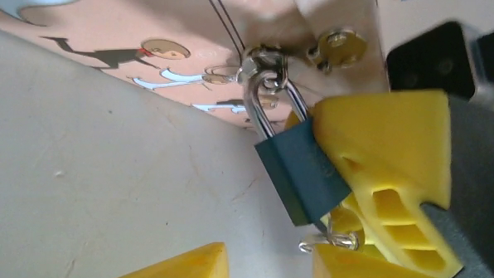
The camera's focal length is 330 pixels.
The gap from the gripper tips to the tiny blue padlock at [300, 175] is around 0.03 metres.
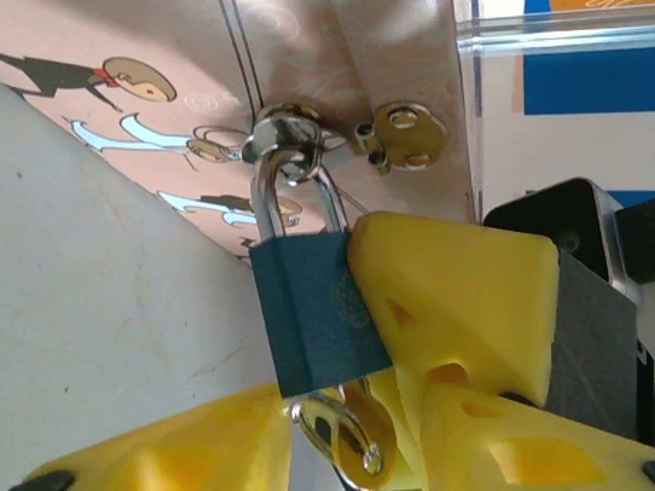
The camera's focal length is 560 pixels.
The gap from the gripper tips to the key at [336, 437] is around 0.01 metres.
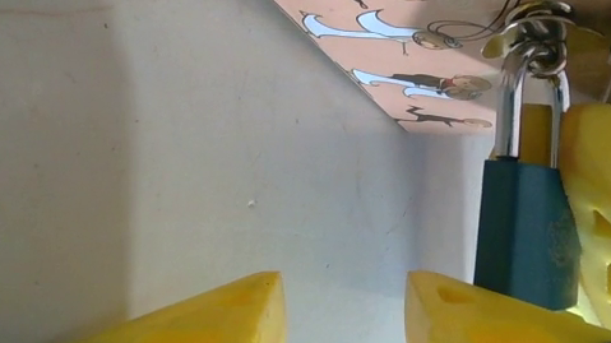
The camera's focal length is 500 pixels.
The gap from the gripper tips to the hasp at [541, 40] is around 0.06 metres.
